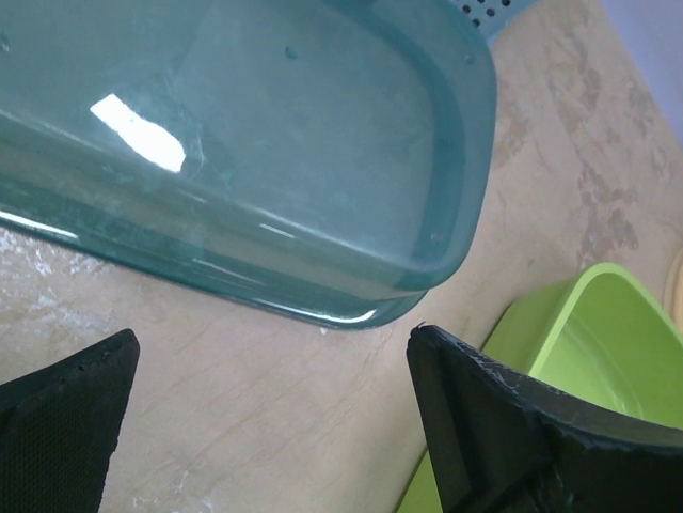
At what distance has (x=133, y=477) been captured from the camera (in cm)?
25.7

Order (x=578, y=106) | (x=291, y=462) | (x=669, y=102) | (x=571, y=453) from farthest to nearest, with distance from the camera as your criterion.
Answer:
(x=669, y=102) → (x=578, y=106) → (x=291, y=462) → (x=571, y=453)

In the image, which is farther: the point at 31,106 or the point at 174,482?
the point at 174,482

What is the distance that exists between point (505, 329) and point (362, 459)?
163mm

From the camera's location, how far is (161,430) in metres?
0.27

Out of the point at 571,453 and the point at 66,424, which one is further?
the point at 66,424

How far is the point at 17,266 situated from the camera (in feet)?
0.77

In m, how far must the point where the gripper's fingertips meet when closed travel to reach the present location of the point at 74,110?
0.14

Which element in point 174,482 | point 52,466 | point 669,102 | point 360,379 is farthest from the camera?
point 669,102

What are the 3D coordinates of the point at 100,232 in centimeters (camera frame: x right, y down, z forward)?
(-14.1, -1.4, 25.7)

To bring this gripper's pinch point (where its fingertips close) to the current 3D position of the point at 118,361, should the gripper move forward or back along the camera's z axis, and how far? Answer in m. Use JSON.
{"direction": "back", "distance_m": 0.022}

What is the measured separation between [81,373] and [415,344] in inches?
3.69

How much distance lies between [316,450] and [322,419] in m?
0.02

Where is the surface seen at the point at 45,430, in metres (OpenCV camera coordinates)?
(-0.059, 0.035, 0.086)

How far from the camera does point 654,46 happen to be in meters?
0.59

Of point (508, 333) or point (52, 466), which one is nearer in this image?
point (52, 466)

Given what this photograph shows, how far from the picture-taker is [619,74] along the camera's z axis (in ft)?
1.88

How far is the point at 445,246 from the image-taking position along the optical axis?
0.942 ft

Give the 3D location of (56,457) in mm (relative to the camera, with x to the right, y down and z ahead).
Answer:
(-60, 42, 91)

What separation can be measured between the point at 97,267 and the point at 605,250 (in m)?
0.51

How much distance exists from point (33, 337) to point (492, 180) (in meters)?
0.39

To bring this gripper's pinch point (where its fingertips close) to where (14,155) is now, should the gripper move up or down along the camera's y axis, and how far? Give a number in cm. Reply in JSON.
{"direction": "up", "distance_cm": 7.0}

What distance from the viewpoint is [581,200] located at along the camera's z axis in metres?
0.51

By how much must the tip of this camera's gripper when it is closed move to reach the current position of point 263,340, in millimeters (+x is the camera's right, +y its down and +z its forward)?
(-34, 30, 160)

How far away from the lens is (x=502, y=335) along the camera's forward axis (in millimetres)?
399

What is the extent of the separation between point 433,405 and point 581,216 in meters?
0.45

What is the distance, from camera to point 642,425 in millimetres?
76
